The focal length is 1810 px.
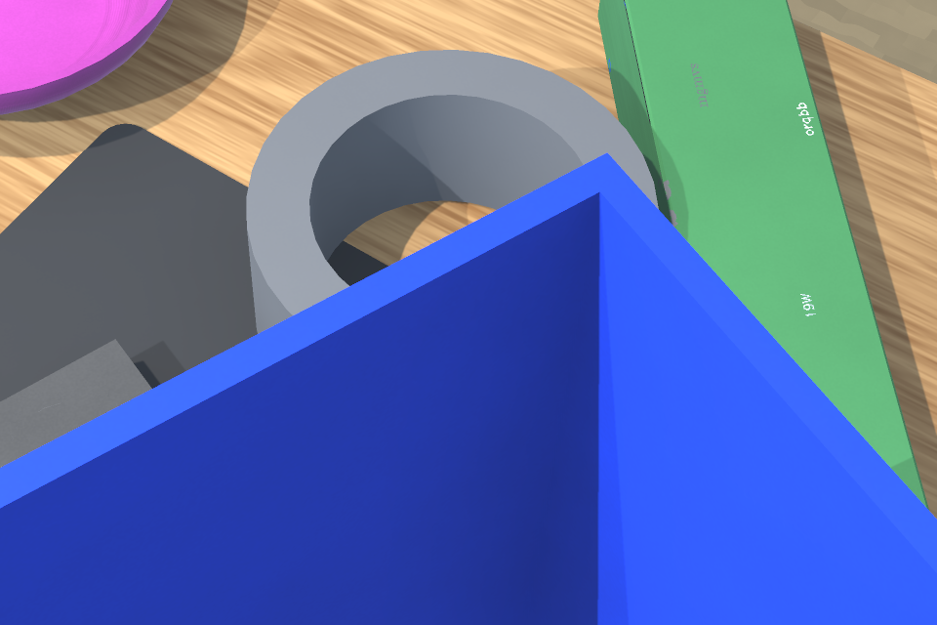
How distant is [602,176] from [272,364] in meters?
0.058

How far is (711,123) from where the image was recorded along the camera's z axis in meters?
0.511

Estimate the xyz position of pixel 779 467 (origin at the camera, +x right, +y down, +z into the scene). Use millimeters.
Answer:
(44, 22, 257)

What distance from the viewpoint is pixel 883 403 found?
18.18 inches

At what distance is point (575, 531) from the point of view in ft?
1.116

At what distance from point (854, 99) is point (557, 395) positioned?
0.292 m

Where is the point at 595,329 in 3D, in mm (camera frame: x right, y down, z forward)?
(20, 3, 290)

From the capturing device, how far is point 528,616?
0.389 m

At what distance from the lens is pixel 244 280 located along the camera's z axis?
0.521 m

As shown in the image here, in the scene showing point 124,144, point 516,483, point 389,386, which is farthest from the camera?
point 124,144

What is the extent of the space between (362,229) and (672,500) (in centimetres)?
25.4

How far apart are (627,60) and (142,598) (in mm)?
306

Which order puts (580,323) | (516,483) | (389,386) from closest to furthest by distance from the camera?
(389,386), (580,323), (516,483)

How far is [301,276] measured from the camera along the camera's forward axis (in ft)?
1.523

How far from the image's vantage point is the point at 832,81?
1.887 feet

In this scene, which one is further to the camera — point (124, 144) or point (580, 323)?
point (124, 144)

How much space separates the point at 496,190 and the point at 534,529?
0.195 m

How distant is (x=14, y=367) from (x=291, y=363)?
271 mm

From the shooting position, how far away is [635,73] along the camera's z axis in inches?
20.78

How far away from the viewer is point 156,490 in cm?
25.4

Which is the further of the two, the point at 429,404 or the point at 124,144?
the point at 124,144

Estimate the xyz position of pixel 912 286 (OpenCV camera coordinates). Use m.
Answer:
(0.130, -0.008, 0.532)

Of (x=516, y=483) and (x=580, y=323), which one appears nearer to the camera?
(x=580, y=323)
